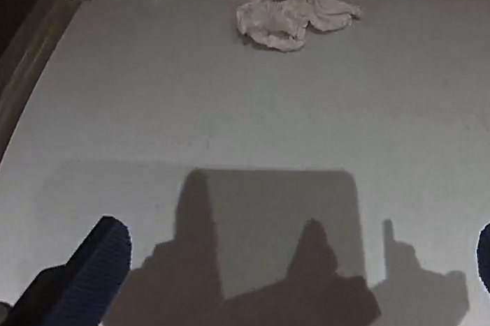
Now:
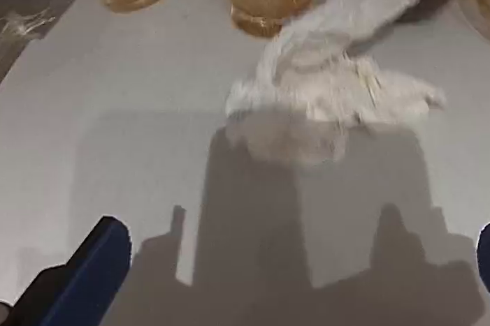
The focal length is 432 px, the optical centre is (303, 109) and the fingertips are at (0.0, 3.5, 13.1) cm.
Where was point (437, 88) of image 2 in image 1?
[356, 6]
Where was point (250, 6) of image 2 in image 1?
out of view
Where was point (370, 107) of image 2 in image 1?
[317, 18]
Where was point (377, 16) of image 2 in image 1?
out of view
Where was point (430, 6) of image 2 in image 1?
out of view
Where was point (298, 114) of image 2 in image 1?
[276, 19]
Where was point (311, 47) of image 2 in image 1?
out of view
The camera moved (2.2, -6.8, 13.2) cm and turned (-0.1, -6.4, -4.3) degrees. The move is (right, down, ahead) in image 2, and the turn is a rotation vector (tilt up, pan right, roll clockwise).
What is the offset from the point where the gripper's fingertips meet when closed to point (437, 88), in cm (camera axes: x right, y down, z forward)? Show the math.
In image 1: (356, 6)
Lens distortion: small
Without the rotation = (356, 6) rotated by (0.1, 6.4, 4.3) degrees = (414, 9)
Shift in y = 9 − 88 = -79 px
Pixels from centre = 9 − 109 = -100 px
Depth = (focal length × move down − pixels from centre × move ahead) ÷ shift = (432 × (-6.8) − (-100) × 13.2) ÷ (-79) = (-2937.6 − (-1320)) ÷ (-79) = -1617.6 ÷ (-79) = 20.5 cm
Right of the camera ≈ 6.6 cm
Down from the camera ≈ -1.1 cm
From the fingertips = (right, down, depth) − fingertips = (6.6, -1.1, 20.5) − (0.0, 3.5, 13.1) = (6.6, -4.6, 7.4) cm
Between the fingers? no
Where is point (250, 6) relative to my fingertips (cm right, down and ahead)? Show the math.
In image 1: out of view, so can't triangulate
Depth by eye ≈ 22.5 cm
Right of the camera = (x − centre x) × depth ÷ focal length = (250 − 303) × 22.5 ÷ 432 = -2.8 cm
Down from the camera = (y − centre y) × depth ÷ focal length = (6 − 109) × 22.5 ÷ 432 = -5.4 cm
From the fingertips = (right, down, depth) − fingertips = (-2.8, -5.4, 22.5) − (0.0, 3.5, 13.1) = (-2.8, -8.9, 9.4) cm
Between the fingers? no
